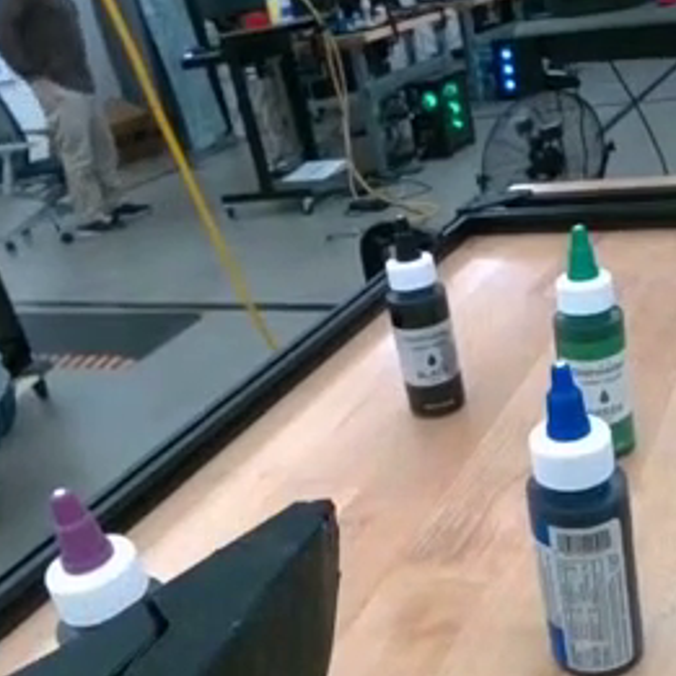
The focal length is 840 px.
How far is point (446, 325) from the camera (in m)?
0.49
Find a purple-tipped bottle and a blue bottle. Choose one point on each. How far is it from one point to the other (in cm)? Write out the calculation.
Purple-tipped bottle: at (99, 581), depth ~ 25.2 cm
Blue bottle: at (576, 488), depth ~ 27.3 cm
Difference in the image plane ~ 14.8 cm
Depth difference = 27.3 - 25.2 = 2.1 cm
Straight-line distance = sqrt(difference in the image plane**2 + depth difference**2) = sqrt(14.8**2 + 2.1**2) = 14.9 cm
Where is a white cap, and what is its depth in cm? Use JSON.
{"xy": [410, 273], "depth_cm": 47.0}
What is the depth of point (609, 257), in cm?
69.7
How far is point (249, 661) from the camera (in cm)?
7.3
